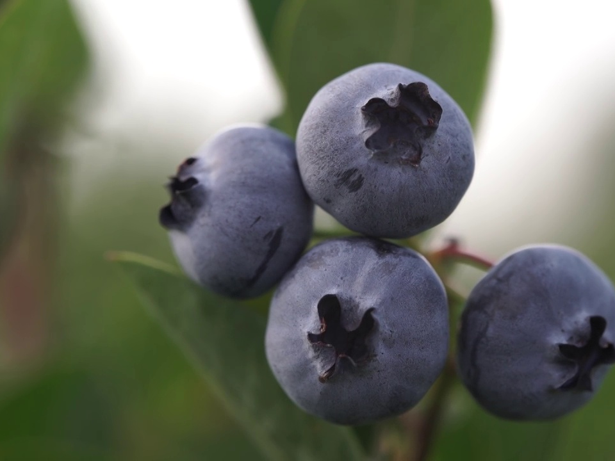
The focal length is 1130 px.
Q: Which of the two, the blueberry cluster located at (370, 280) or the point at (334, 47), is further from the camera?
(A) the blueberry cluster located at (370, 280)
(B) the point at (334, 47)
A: (B)
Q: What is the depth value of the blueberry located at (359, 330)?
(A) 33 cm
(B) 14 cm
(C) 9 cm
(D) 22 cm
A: (C)
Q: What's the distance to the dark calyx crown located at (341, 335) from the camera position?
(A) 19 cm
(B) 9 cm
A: (B)
